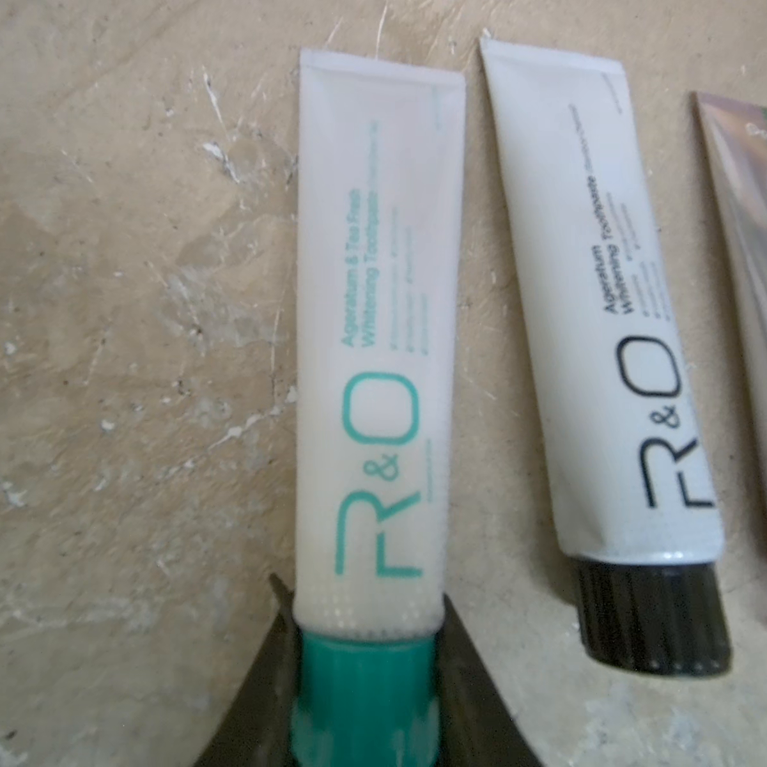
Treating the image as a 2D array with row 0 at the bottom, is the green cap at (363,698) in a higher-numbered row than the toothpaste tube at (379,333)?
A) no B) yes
A) no
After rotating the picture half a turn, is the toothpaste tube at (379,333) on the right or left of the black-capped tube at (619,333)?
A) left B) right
B) right
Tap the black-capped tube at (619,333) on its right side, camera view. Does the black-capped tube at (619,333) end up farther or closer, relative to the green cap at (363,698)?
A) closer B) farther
A) closer
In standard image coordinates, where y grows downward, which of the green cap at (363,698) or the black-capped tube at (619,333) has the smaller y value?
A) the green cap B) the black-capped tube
B) the black-capped tube
